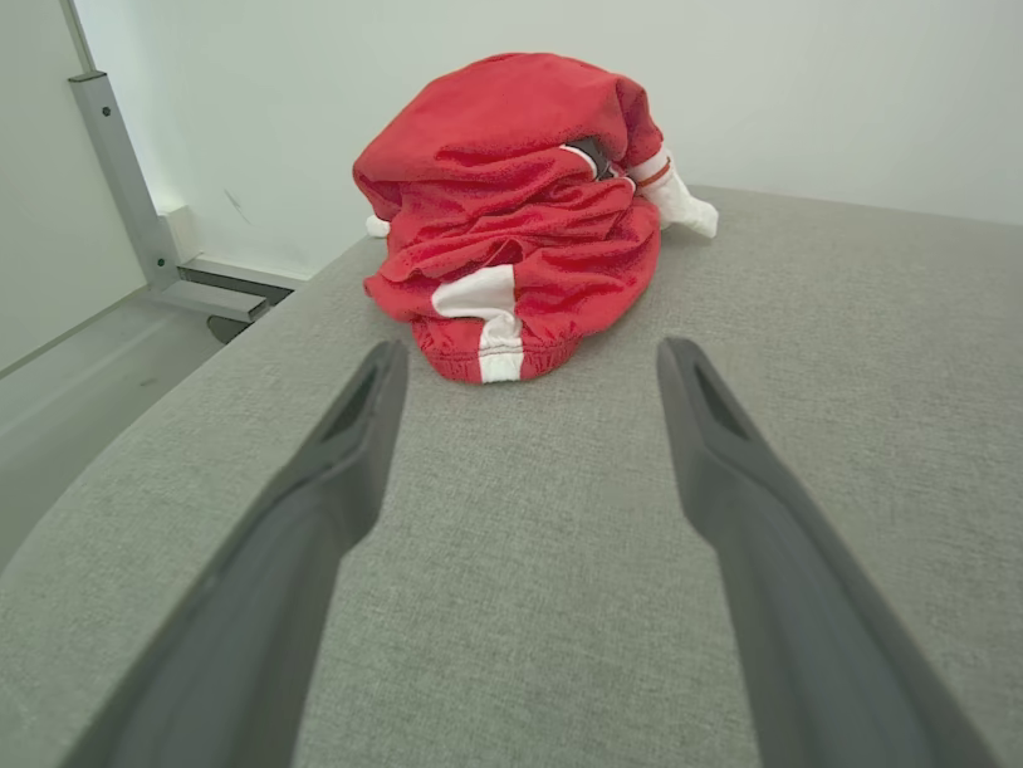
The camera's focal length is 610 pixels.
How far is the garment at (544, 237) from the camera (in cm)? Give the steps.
Actual size: about 15.8 cm
Edge pixels: (420, 93), (616, 320)
Size in the image = sqrt((616 - 420)^2 + (320 - 93)^2) = 300 px
Distance = focal length * actual size / size in the image = 610 * 15.8 / 300 = 32.1 cm
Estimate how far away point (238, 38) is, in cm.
76.6
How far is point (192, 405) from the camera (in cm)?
30.8
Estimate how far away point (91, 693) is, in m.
0.207
